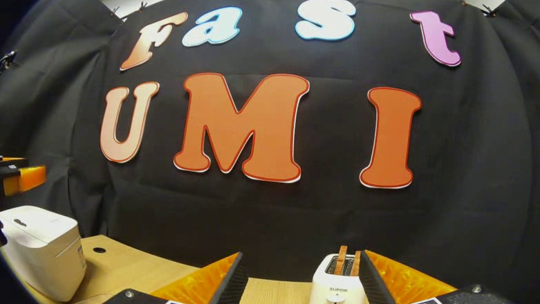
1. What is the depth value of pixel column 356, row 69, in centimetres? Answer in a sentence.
Pixel column 356, row 69 is at a depth of 67.8 cm.
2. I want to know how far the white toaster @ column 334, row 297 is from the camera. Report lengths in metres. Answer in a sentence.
The white toaster @ column 334, row 297 is at a depth of 0.369 m.
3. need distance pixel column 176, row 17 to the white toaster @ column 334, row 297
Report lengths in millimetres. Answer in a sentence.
The real-world distance between pixel column 176, row 17 and the white toaster @ column 334, row 297 is approximately 1328 mm.
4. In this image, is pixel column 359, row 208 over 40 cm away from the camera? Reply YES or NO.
YES
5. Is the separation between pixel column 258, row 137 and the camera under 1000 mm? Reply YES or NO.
YES
